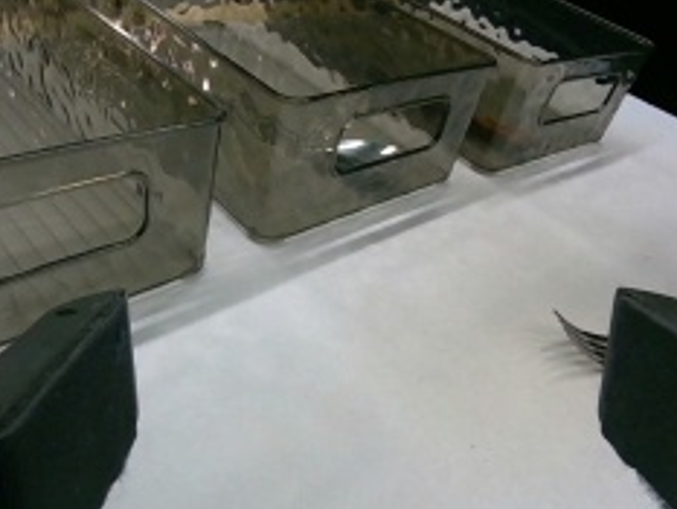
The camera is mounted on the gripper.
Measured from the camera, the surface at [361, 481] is 21 cm away.
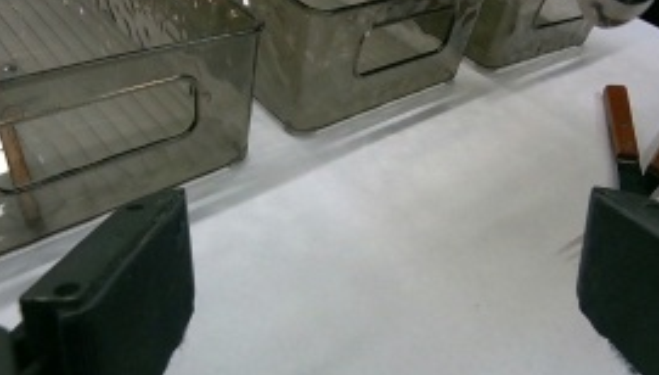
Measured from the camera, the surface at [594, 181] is 32 cm away.
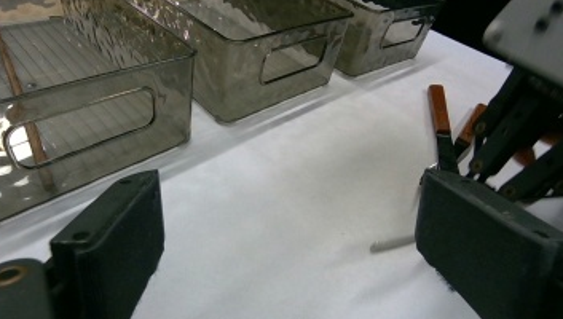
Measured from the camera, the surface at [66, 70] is 30 cm away.
